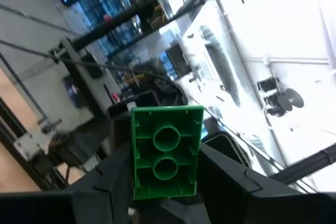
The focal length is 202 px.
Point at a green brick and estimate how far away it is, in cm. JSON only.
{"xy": [165, 152], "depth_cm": 9.9}
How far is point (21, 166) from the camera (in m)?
0.47
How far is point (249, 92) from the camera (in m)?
4.20
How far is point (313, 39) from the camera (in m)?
2.58
